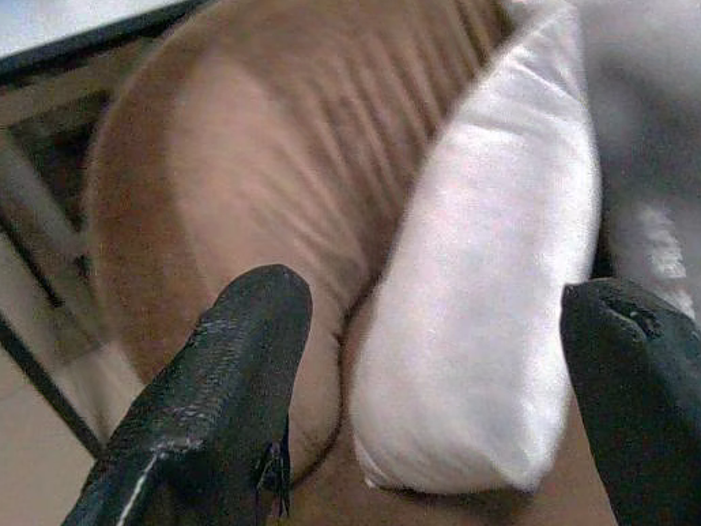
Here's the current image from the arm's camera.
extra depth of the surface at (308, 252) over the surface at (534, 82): 135mm.
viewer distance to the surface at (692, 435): 62mm.
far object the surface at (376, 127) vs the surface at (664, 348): The surface at (376, 127).
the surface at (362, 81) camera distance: 656mm.
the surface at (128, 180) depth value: 499mm.
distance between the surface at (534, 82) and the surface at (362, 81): 244mm.
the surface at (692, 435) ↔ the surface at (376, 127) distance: 632mm.
